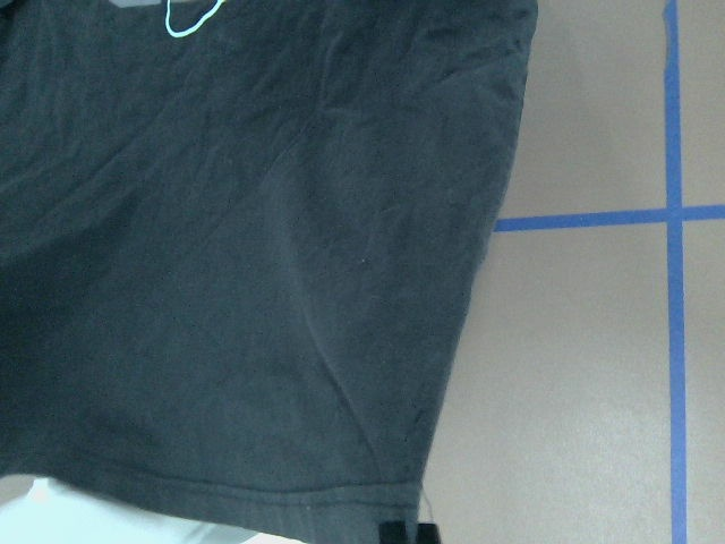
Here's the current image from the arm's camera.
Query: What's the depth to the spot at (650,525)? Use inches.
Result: Approx. 15 inches.
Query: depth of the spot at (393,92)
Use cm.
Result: Approx. 42 centimetres.
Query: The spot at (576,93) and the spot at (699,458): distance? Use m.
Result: Approx. 0.28 metres.
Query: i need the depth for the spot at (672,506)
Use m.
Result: Approx. 0.38 metres.
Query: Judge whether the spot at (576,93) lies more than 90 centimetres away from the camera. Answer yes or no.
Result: No.
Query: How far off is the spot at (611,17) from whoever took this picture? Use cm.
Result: Approx. 37 centimetres.
